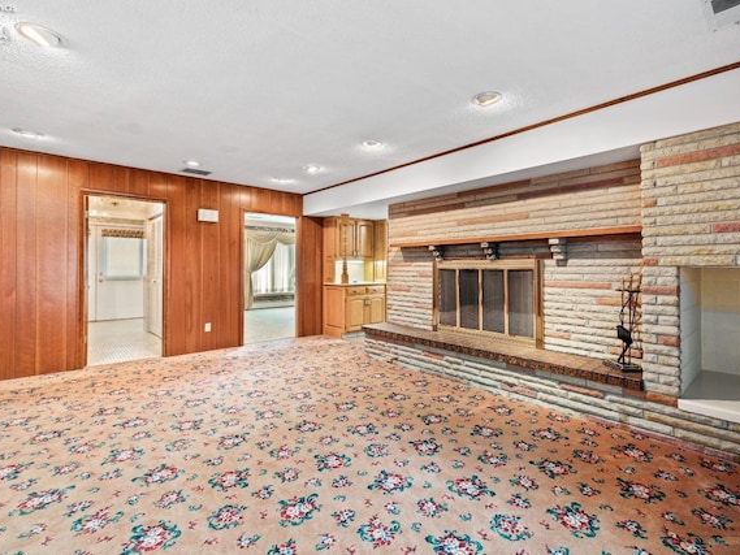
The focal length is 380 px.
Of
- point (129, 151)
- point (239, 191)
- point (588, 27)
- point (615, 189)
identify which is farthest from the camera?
point (239, 191)

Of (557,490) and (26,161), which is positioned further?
(26,161)

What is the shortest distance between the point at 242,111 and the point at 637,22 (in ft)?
8.72

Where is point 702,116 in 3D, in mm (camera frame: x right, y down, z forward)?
(2175, -1053, 2417)

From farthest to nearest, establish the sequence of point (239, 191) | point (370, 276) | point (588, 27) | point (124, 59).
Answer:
point (370, 276) → point (239, 191) → point (124, 59) → point (588, 27)

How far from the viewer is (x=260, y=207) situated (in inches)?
235

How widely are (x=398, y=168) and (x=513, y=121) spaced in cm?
170

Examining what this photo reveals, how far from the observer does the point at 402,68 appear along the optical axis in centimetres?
239

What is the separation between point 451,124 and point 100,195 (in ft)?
13.8

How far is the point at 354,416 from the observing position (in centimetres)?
304

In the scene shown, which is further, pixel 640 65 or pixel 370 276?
pixel 370 276

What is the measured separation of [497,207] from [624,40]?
208cm

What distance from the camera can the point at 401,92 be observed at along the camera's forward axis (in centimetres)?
272

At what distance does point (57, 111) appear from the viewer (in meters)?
3.12

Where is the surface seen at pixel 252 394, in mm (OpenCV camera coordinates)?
(-1084, 1088, 3583)

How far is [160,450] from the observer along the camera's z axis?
8.28 ft

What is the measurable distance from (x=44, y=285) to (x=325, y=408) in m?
3.53

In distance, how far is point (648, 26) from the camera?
1.94m

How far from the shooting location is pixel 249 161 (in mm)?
4522

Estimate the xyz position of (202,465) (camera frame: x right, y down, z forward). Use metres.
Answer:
(-1.00, 1.13, 2.32)

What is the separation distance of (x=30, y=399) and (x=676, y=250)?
536 cm

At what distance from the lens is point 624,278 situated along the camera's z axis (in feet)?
10.3
